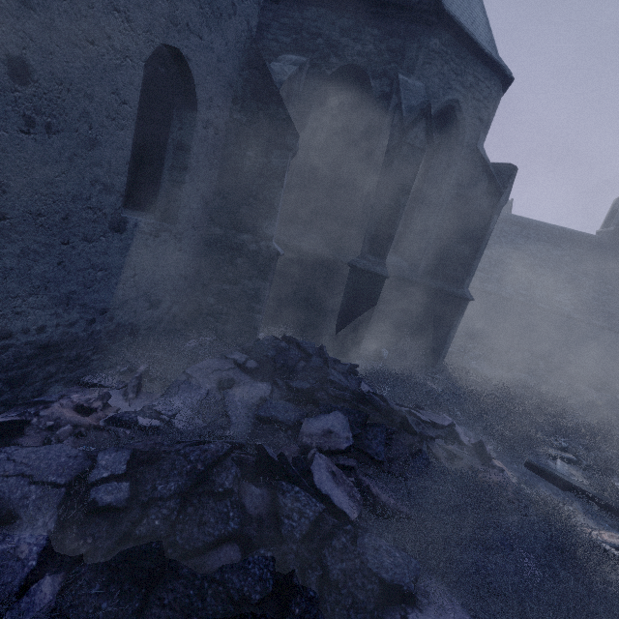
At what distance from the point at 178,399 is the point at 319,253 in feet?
14.4

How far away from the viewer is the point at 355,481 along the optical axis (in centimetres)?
313

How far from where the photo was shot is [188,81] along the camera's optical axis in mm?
3984

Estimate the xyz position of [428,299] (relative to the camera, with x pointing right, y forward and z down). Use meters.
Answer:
(3.15, 8.16, -0.27)

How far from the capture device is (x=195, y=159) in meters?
4.45

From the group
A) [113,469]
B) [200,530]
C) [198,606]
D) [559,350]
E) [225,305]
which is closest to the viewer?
[198,606]

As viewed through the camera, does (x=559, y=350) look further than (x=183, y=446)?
Yes

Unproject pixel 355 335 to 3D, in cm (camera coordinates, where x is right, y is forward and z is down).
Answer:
(92, 623, 52)

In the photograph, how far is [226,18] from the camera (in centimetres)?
412

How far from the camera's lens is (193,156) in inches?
173

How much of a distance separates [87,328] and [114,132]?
85.8 inches

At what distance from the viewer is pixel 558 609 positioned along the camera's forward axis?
248 cm

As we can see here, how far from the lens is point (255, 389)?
4051 millimetres

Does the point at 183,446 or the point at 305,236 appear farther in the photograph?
the point at 305,236

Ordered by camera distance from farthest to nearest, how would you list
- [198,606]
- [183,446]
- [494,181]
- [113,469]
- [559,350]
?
1. [559,350]
2. [494,181]
3. [183,446]
4. [113,469]
5. [198,606]

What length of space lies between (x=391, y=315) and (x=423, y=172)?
3.71 meters

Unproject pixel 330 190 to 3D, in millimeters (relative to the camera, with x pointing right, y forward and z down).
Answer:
(502, 7465, -2881)

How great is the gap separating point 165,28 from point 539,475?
787 cm

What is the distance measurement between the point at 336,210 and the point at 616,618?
23.3ft

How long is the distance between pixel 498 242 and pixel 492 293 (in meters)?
5.16

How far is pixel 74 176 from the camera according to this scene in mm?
2947

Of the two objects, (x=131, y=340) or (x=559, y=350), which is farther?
(x=559, y=350)

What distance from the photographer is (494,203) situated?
7391 mm
